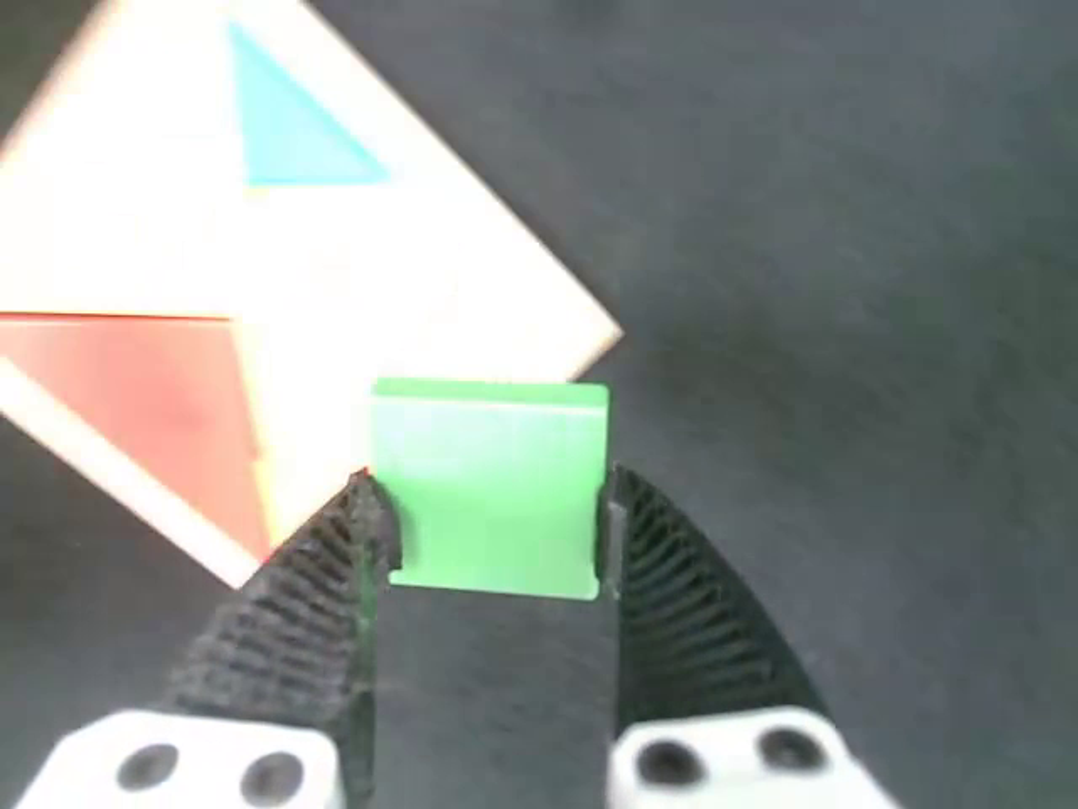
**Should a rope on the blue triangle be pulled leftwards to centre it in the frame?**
no

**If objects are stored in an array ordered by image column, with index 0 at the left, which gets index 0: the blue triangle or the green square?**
the blue triangle

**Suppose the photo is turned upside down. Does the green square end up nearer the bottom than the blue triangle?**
no

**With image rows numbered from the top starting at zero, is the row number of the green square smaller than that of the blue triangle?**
no

